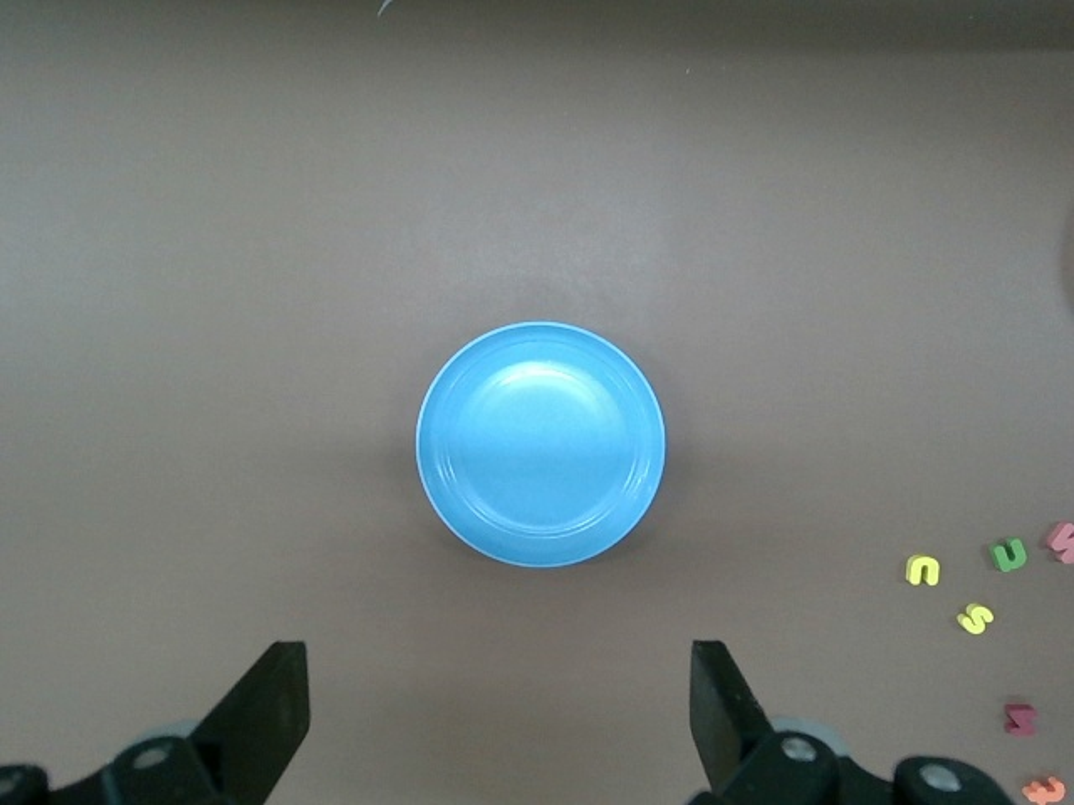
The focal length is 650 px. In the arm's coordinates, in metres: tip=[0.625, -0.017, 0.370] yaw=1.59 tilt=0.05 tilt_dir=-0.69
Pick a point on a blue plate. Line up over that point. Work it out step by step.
Blue plate: pixel (539, 423)
Spot straight below the gripper: (544, 428)
Offset right in the picture ≈ -0.005 m
Offset up in the picture ≈ 0.004 m
Picture right, in the arm's axes = (cos(yaw), sin(yaw)) = (cos(1.59), sin(1.59)) = (-0.019, 1.000)
Picture up, in the arm's axes = (-sin(yaw), cos(yaw)) = (-1.000, -0.019)
Move = offset right · picture right + offset up · picture up = -0.005 · (-0.019, 1.000) + 0.004 · (-1.000, -0.019) = (-0.004, -0.005) m
New position = tip + move = (0.625, -0.017) + (-0.004, -0.005) = (0.621, -0.022) m
Length of the move = √((-0.004)² + (-0.005)²) = 0.006 m
Lined up to begin with (within 0.02 m)? 0.006 < 0.02, so yes
